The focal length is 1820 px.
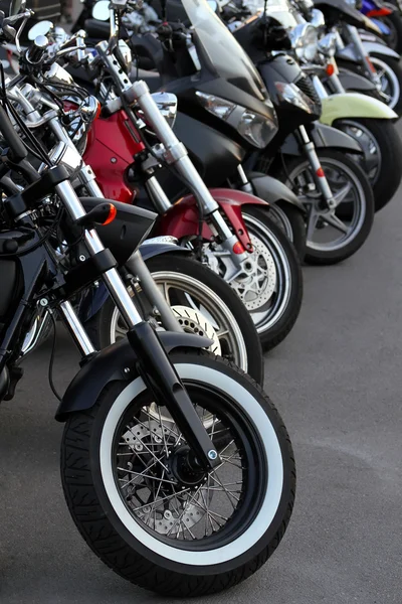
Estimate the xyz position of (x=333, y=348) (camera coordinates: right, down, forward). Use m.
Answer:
(0.66, 0.23, 9.11)

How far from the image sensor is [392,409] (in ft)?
25.8

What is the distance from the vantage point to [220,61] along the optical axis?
8875mm

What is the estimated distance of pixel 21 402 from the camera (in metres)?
7.96

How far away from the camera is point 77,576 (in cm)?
558

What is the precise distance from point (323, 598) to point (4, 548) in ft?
3.66

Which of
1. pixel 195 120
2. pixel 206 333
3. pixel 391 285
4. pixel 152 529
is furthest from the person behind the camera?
pixel 391 285

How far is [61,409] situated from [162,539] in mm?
469

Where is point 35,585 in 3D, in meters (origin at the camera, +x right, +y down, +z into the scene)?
(-0.50, 0.86, 5.52)

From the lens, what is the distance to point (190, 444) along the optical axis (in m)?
5.19

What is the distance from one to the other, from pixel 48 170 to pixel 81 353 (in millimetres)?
583

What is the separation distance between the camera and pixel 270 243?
28.4 feet

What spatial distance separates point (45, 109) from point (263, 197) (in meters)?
2.60

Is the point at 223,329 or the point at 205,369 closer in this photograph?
the point at 205,369

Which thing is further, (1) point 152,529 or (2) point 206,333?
(2) point 206,333

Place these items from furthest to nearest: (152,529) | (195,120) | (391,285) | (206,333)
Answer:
(391,285), (195,120), (206,333), (152,529)

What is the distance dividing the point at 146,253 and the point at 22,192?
1.61 metres

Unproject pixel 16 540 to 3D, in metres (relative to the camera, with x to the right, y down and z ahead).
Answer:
(-0.61, 0.78, 5.99)

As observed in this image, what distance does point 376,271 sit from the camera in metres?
11.2

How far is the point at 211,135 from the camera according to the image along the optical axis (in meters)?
8.77

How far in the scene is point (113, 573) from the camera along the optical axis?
5586 mm

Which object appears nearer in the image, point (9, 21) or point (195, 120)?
point (9, 21)

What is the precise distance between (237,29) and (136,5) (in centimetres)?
225
